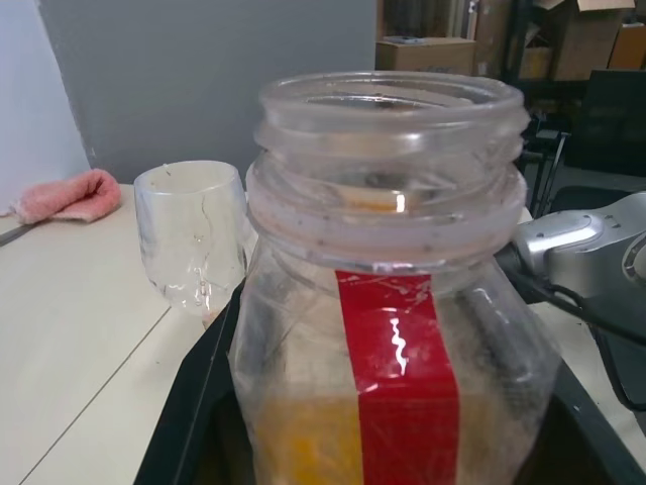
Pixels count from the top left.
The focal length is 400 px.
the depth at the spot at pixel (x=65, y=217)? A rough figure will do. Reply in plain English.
The spot at pixel (x=65, y=217) appears at a camera distance of 59 cm.

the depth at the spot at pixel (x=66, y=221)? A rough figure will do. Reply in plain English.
The spot at pixel (x=66, y=221) appears at a camera distance of 60 cm.

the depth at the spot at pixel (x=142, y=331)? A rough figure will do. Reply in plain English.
The spot at pixel (x=142, y=331) appears at a camera distance of 37 cm.

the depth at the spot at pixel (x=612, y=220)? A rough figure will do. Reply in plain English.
The spot at pixel (x=612, y=220) appears at a camera distance of 27 cm.

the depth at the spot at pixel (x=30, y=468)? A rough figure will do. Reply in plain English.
The spot at pixel (x=30, y=468) appears at a camera distance of 26 cm.

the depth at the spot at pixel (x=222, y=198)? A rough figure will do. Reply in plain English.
The spot at pixel (x=222, y=198) appears at a camera distance of 23 cm.

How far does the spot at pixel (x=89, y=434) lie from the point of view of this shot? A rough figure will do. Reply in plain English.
The spot at pixel (x=89, y=434) has a depth from the camera of 28 cm.

